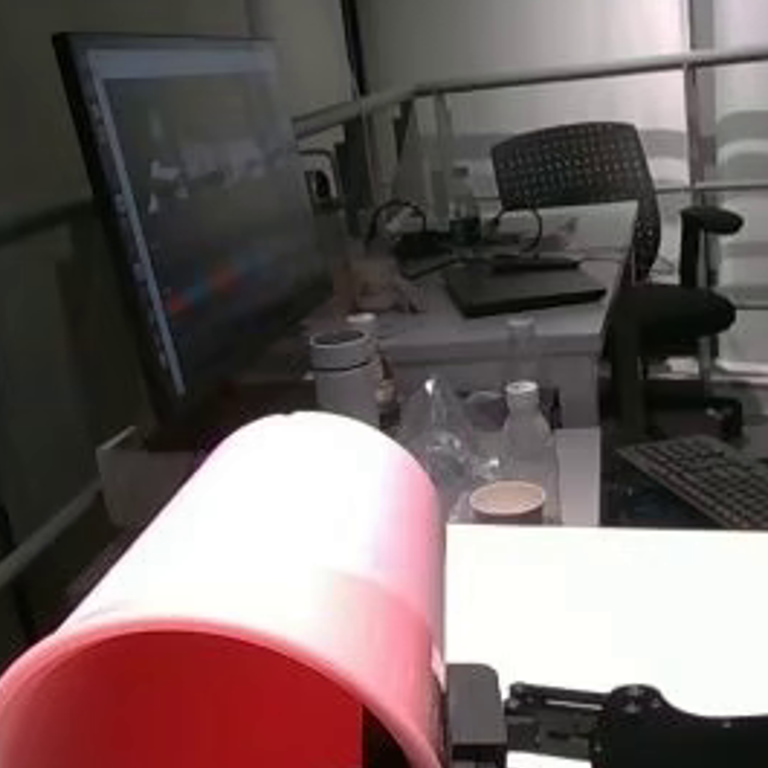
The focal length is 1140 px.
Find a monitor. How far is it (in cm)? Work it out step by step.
Position in the image: (184, 126)
Endpoints: (162, 39), (244, 362)
Apparent span = √((244 − 162)² + (362 − 39)²) = 333 px
Physical span ≈ 36.3 cm
Distance from the camera = focal length × physical span ÷ apparent span = 1140 × 36.3 ÷ 333 = 124.3 cm
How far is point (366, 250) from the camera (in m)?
2.27
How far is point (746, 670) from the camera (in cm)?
60.3
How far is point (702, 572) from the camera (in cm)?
72.1
